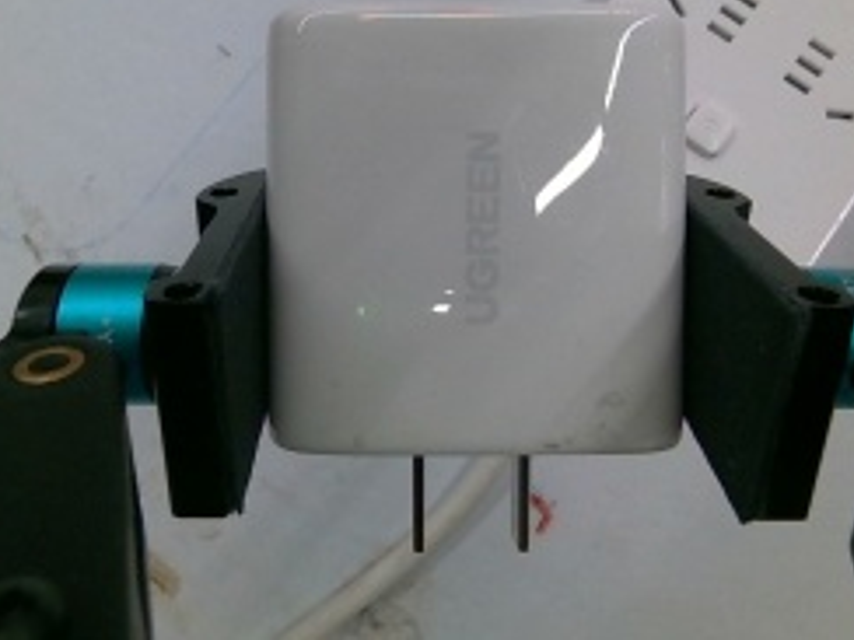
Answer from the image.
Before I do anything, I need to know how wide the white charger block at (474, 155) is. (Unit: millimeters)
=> The physical width of the white charger block at (474, 155) comes out to 49 mm.
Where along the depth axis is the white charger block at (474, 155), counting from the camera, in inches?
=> Seen from the camera, the white charger block at (474, 155) lies at a depth of 3.5 in.
